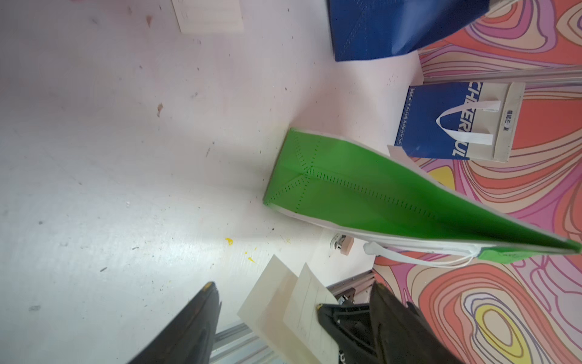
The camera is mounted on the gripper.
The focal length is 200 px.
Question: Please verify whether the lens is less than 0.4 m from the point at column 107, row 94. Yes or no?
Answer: yes

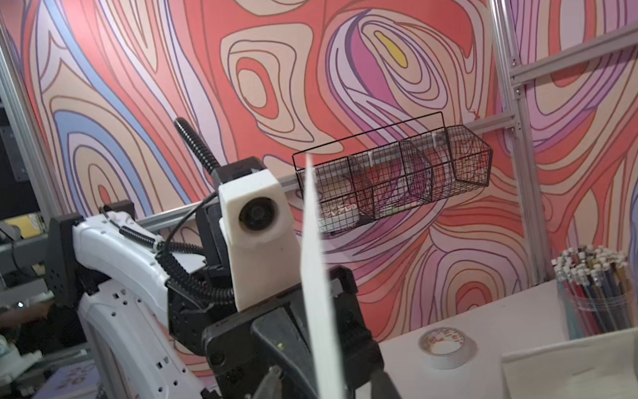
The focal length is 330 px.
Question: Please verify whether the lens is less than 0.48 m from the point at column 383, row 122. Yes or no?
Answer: no

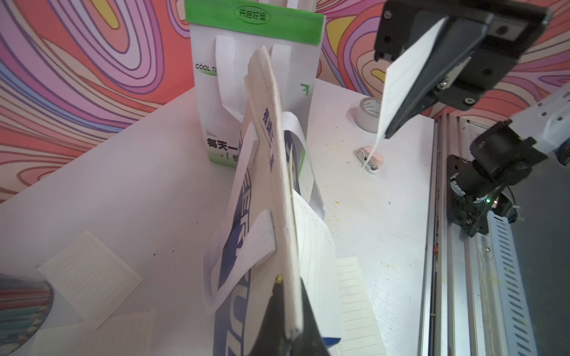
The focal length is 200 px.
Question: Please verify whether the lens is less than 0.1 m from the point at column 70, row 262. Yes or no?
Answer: no

